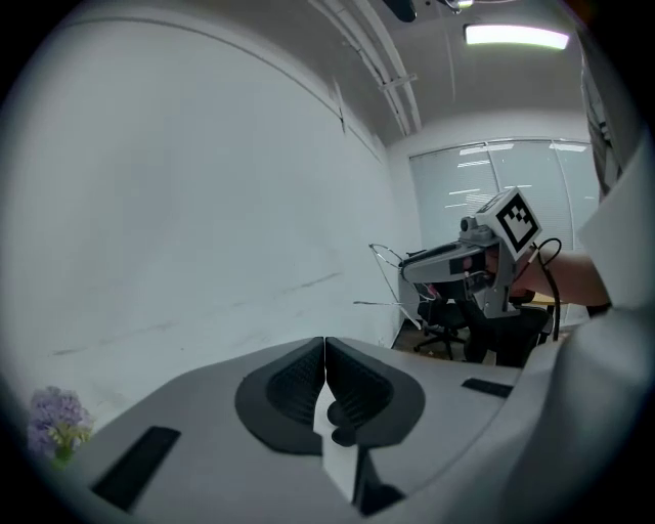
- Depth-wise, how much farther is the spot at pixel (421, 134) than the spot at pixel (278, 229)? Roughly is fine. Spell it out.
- forty-two inches
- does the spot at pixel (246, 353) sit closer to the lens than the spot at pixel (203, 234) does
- no
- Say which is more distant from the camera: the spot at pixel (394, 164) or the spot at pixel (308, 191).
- the spot at pixel (394, 164)
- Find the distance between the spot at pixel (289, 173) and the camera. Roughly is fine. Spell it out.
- twenty inches
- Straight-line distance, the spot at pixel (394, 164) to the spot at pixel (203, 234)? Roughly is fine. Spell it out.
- ninety inches
